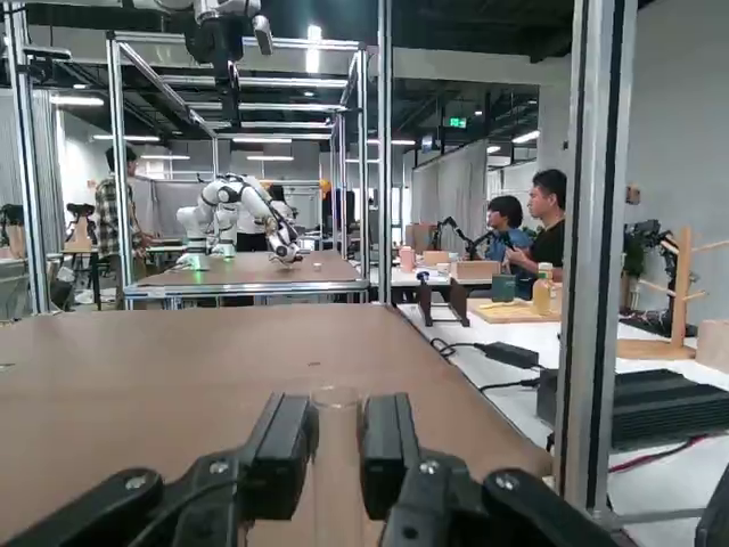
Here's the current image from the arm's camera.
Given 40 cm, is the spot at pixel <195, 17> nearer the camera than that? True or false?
false

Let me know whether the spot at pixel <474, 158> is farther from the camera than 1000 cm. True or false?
false

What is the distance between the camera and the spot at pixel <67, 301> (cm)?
491

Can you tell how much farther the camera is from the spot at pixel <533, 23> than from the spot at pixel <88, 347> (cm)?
373

